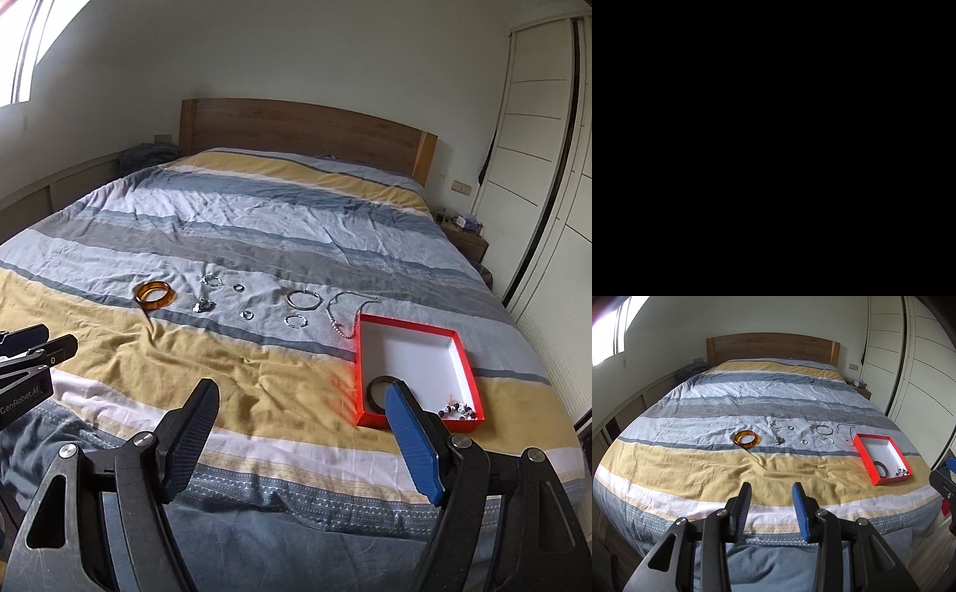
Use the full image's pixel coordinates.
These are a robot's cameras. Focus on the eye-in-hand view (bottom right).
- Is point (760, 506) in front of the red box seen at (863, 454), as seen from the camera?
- Yes
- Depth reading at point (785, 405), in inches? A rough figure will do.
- 26 inches
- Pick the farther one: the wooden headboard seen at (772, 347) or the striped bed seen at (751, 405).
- The wooden headboard
